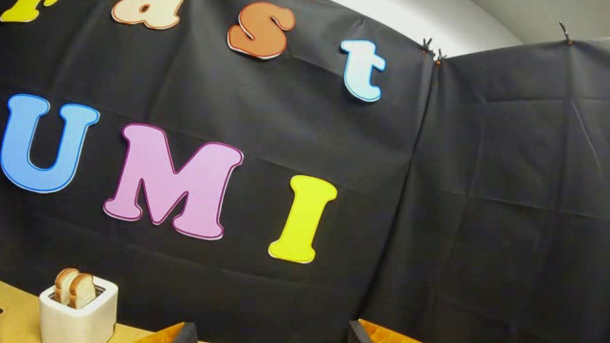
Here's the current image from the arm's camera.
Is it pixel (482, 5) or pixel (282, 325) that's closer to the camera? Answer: Pixel (282, 325)
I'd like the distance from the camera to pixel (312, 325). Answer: About 92.6 centimeters
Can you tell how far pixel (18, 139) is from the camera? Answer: About 59.9 centimeters
